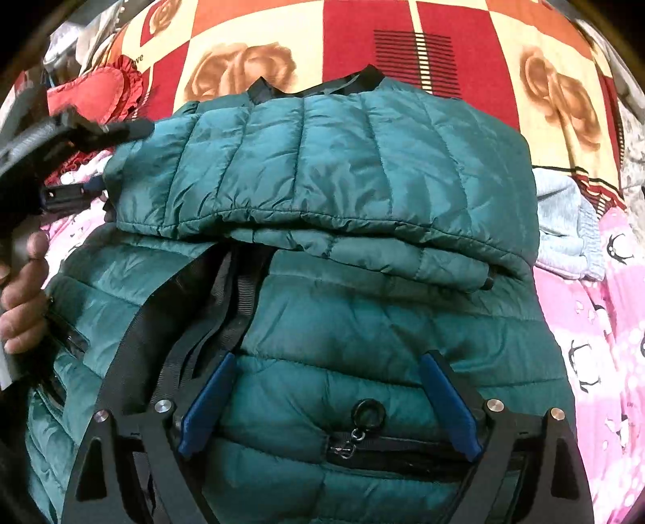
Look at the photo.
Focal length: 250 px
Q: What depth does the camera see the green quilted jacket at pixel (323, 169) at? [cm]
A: 13.4 centimeters or so.
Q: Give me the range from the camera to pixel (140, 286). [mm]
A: It's roughly 126 millimeters from the lens.
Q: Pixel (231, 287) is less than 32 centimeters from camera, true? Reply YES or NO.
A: YES
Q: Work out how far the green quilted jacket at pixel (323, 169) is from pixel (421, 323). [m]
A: 0.101 meters or so.
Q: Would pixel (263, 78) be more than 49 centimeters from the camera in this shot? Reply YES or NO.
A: NO
